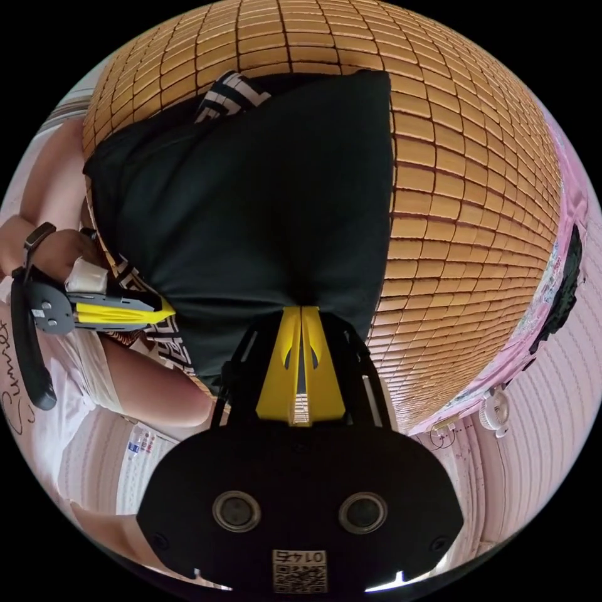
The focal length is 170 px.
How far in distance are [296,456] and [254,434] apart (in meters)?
0.015

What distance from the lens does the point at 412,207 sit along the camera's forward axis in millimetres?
140

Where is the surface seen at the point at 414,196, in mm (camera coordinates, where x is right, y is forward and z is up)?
(113, 133, 110)

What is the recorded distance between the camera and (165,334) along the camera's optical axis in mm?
224

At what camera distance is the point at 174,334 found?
0.725 feet

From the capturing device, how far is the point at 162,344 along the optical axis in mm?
241

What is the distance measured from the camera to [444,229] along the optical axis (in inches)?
5.91

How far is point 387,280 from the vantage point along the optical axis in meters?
0.197

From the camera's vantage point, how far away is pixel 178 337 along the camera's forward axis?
0.725 ft

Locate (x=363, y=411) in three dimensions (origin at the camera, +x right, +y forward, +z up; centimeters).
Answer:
(2.4, 5.8, -4.0)

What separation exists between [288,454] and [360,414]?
0.031 m

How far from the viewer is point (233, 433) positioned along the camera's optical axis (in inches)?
1.81

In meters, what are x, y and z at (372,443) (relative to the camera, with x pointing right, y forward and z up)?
(0.022, 0.042, -0.043)

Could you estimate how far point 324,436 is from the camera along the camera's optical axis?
0.149 feet
